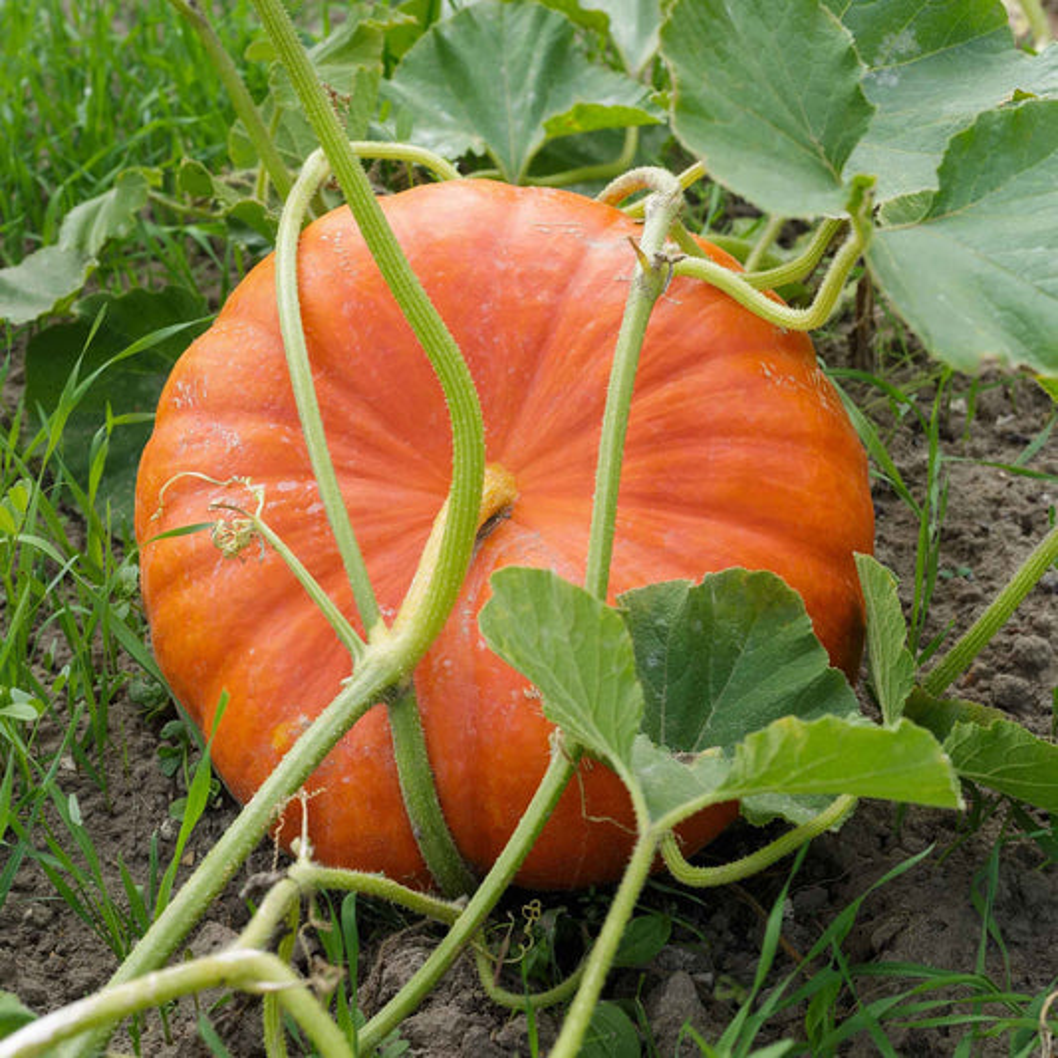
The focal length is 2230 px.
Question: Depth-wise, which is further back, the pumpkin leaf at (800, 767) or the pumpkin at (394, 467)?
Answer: the pumpkin

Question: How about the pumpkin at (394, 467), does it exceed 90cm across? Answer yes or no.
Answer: no

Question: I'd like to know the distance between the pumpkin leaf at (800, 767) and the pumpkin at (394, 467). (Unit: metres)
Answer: 0.391m

